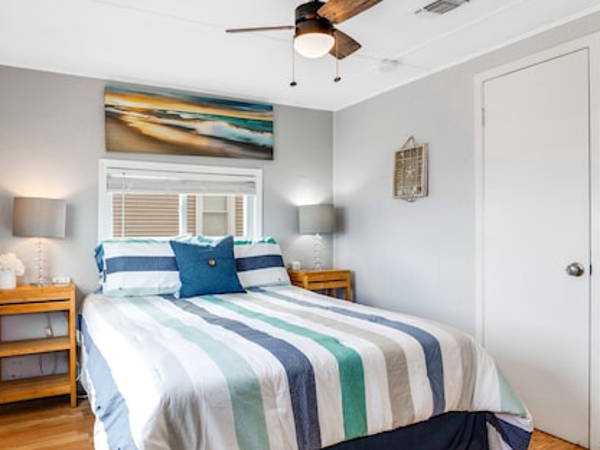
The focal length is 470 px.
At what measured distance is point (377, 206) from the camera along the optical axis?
409cm

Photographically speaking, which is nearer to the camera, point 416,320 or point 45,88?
point 416,320

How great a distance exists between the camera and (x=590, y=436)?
261cm

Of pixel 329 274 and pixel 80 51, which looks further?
pixel 329 274

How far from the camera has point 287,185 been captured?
435cm

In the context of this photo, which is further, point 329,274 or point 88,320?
point 329,274

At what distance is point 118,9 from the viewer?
2448mm

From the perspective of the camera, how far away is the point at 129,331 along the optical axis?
216cm

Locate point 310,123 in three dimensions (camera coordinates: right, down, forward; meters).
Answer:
(0.09, -0.98, 4.50)

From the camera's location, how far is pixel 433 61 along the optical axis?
11.0ft

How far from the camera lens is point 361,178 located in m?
4.27

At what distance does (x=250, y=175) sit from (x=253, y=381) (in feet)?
8.89

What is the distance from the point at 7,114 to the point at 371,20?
255 centimetres

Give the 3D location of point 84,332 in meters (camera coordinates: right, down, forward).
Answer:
(-1.35, 0.67, 2.81)

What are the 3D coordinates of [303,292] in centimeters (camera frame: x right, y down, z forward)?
(2, 49, 343)

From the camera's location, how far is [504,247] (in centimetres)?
304

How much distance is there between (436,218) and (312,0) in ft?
6.26

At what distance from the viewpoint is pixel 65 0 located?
92.0 inches

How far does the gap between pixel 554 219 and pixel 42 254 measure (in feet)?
11.0

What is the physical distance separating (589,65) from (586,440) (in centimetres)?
204

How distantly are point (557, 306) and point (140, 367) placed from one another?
2.33 meters

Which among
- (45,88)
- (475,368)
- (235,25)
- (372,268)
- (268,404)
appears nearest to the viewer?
(268,404)

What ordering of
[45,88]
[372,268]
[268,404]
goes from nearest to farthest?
[268,404] < [45,88] < [372,268]
